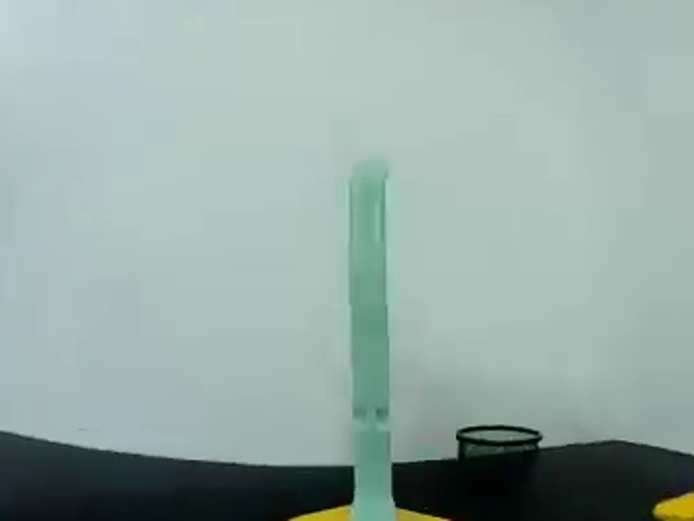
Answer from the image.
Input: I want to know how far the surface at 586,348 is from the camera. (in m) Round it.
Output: 0.69 meters
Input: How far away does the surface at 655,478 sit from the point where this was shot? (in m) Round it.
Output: 0.39 meters
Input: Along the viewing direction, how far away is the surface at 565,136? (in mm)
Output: 769 millimeters
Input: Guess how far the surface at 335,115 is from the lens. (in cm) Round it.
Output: 68 centimeters
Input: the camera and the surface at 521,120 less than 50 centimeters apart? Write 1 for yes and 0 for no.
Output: 0
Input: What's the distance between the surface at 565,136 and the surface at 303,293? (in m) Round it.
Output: 0.63 meters
